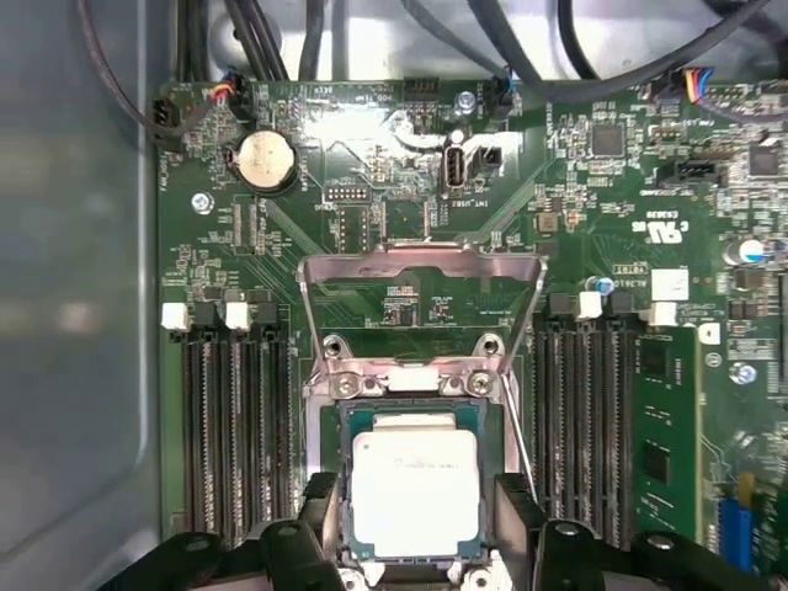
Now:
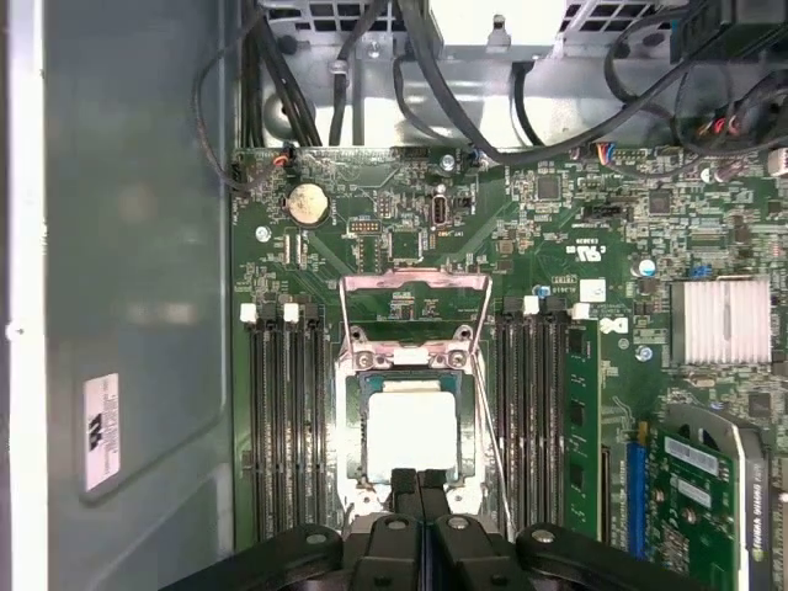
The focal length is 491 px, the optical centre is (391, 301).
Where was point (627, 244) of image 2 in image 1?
[718, 219]
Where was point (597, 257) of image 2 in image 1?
[677, 238]
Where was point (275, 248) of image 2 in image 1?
[220, 223]
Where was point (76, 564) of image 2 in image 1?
out of view
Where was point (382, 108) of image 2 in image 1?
[372, 33]
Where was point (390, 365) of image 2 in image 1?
[384, 390]
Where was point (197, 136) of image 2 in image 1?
[87, 45]
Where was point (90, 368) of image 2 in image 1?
out of view
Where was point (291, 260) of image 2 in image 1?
[242, 241]
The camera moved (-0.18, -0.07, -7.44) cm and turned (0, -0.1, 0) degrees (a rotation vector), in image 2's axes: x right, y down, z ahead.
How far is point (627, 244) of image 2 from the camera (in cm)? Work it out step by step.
Match in image 1: (718, 219)
Lens distortion: small
With the camera's turn undone = (718, 219) rotated by (0, 0.1, 0) degrees = (719, 219)
Disparity in x = 719 - 627 = 92 px
Pixels from centre = 719 - 391 = 328 px
Depth = (focal length * move right - pixels from centre * move ahead) / disparity = (491 * (-0.18) - 328 * (-7.44)) / 92 = (-88.38 - (-2440.32)) / 92 = 2351.94 / 92 = 25.6 cm
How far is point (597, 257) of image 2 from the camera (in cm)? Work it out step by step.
Match in image 1: (677, 238)
Lens distortion: small
With the camera's turn undone = (677, 238) rotated by (0, 0.1, 0) degrees = (678, 238)
Disparity in x = 678 - 597 = 81 px
Pixels from centre = 678 - 391 = 287 px
Depth = (focal length * move right - pixels from centre * move ahead) / disparity = (491 * (-0.18) - 287 * (-7.44)) / 81 = (-88.38 - (-2135.28)) / 81 = 2046.9 / 81 = 25.3 cm
